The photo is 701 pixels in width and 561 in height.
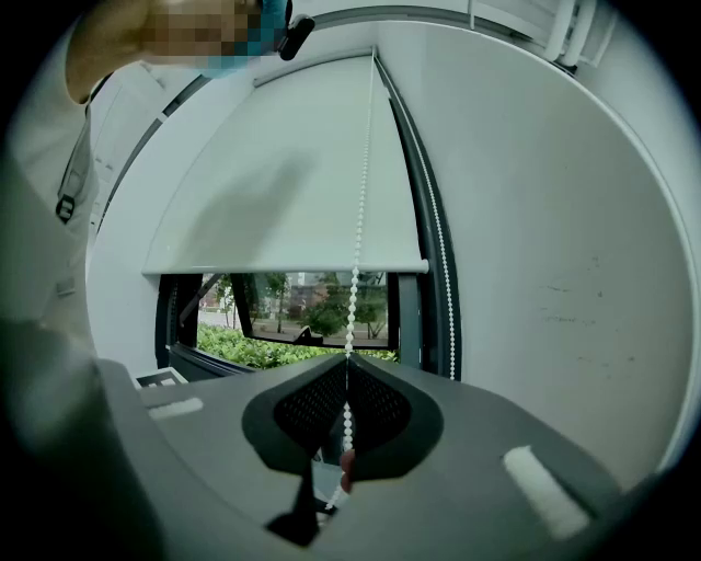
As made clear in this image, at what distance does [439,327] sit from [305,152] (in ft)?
1.431

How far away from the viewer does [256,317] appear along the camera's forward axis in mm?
643

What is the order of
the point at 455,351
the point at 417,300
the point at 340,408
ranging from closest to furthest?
the point at 340,408 < the point at 455,351 < the point at 417,300

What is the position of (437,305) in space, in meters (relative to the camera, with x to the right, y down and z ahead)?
(0.119, 0.040, 0.215)

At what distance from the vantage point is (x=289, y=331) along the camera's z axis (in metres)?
0.625

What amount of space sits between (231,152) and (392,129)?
0.446 meters

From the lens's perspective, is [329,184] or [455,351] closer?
[455,351]

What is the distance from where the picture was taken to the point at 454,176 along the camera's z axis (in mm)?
187

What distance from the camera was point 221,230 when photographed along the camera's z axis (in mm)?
291

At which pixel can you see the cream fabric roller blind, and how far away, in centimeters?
[274,185], 30.4 centimeters

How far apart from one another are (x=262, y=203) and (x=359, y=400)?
36.0cm

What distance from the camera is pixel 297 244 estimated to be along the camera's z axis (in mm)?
273

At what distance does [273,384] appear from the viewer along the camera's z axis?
2.47 inches

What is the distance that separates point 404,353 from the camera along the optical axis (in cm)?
24.3

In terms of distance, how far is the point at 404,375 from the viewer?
2.91 inches

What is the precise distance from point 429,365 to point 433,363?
13mm

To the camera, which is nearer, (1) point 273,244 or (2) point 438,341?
(2) point 438,341

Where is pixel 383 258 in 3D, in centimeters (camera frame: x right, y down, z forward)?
(5.1, -3.0, 26.3)
